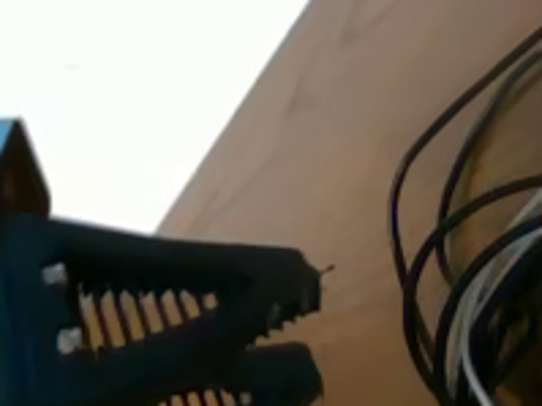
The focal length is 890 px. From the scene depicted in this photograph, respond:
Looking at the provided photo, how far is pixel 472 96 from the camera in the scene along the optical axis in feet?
1.42

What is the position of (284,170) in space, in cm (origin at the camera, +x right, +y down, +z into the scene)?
(0.8, -2.2, 65.5)

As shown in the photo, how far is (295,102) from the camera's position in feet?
2.21

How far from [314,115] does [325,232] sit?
0.11 metres

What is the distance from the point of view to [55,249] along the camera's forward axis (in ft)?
0.66

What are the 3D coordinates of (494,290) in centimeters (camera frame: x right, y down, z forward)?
(7.8, 3.2, 32.8)

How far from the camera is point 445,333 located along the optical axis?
13.00 inches

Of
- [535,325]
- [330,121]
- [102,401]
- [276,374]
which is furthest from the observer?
[330,121]

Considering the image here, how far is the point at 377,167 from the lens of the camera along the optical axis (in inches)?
19.91

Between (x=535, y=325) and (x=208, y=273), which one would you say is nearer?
(x=208, y=273)

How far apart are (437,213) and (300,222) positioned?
16.8 cm

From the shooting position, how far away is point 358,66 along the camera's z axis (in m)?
0.58

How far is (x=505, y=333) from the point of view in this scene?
335 millimetres

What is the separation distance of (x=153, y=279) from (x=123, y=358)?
0.093 feet

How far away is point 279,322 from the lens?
20.9 centimetres

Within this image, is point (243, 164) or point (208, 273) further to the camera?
point (243, 164)

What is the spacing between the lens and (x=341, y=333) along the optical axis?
48.6cm

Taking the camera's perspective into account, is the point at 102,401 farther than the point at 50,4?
No

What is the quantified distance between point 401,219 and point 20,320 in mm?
298

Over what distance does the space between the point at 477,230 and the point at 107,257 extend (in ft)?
0.74

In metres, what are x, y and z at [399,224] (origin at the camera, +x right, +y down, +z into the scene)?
(0.062, 0.012, 0.460)

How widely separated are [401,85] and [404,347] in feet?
0.52

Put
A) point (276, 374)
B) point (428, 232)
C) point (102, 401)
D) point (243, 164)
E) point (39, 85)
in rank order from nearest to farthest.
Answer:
1. point (102, 401)
2. point (276, 374)
3. point (428, 232)
4. point (243, 164)
5. point (39, 85)
